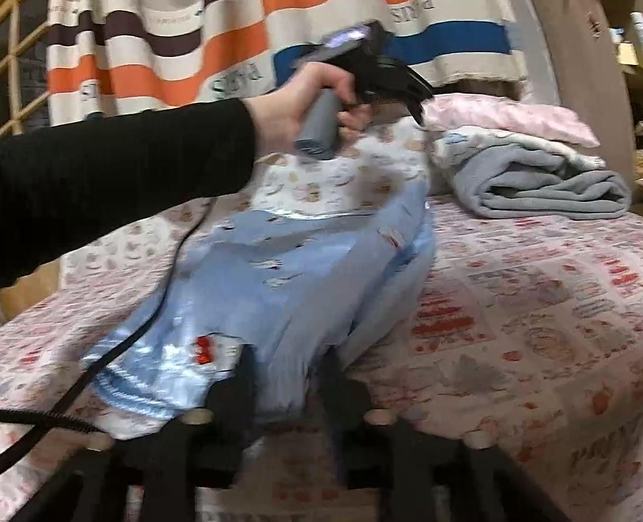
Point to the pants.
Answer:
(288, 284)

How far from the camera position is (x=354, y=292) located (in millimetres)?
183

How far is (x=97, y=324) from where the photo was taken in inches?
9.87

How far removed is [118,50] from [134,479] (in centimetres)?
66.0

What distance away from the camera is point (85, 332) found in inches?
9.31

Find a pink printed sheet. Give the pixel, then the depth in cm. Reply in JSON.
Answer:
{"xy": [555, 310], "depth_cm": 16.9}

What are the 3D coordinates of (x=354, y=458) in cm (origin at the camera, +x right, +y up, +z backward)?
(0.9, -4.7, -6.8)

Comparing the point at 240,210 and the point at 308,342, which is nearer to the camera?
the point at 308,342

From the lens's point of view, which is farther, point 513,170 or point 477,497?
point 513,170

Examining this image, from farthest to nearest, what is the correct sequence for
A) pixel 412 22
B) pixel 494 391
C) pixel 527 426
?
pixel 412 22 → pixel 494 391 → pixel 527 426

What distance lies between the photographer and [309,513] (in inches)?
3.55

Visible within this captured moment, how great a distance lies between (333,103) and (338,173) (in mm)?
309

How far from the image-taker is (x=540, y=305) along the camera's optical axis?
17.8 cm

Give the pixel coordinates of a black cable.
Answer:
[24,416]

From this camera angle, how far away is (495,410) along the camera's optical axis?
0.115m

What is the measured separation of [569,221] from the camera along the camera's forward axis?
1.016ft

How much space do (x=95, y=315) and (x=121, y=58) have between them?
471 millimetres

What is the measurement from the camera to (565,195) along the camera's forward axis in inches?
13.44

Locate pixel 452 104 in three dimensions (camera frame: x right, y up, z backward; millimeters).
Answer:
(187, 218, -397)

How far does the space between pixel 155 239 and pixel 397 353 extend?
612 millimetres
